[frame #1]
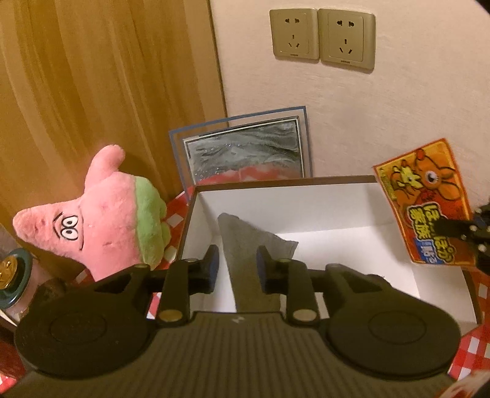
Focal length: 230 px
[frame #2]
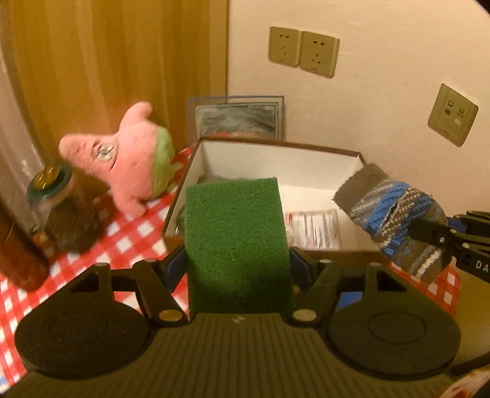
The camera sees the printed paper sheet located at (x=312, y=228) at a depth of 40.4 centimeters.
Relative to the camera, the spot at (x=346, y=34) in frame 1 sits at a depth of 22.6 centimeters.
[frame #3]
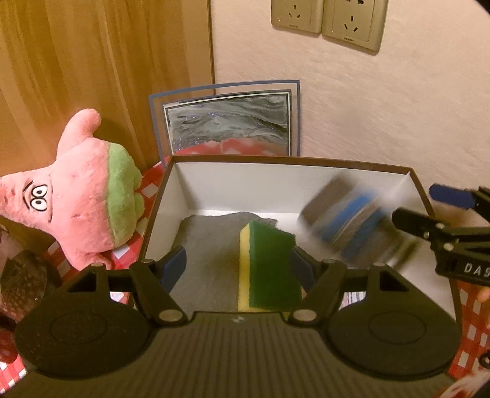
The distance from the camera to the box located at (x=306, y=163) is 26.9 centimeters.
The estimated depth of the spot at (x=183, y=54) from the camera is 34.2 centimeters.
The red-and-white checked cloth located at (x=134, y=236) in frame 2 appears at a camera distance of 40.2 centimeters.
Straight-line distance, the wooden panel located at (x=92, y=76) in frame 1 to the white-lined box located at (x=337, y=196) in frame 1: 39.3 centimeters.
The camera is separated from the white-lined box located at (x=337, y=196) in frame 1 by 29.9 centimeters.
